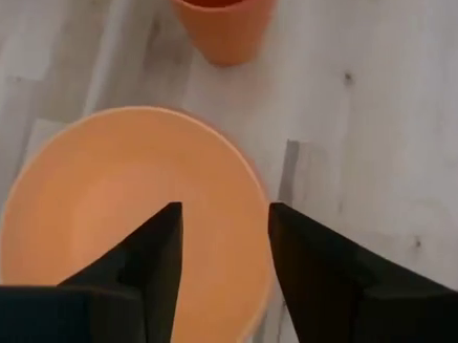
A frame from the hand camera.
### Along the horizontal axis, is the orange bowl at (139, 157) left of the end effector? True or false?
true

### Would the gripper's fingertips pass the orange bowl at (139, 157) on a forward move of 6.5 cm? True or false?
false

